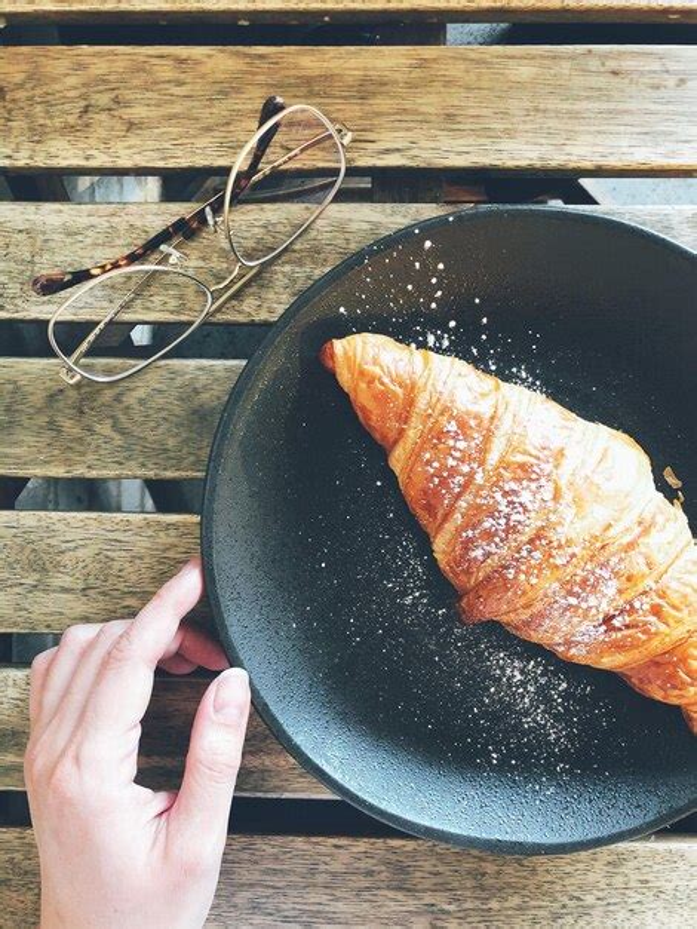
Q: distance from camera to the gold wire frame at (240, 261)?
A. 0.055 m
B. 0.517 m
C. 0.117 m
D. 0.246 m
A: B
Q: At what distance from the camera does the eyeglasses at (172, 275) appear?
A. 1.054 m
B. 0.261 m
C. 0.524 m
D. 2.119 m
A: C
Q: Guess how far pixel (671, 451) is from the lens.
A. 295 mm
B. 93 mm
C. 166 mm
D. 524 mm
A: D
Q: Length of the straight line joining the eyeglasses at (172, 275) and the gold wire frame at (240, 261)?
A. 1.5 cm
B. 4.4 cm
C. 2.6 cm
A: C
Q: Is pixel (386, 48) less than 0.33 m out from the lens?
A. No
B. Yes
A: A
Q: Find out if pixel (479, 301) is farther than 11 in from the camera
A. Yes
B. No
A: A
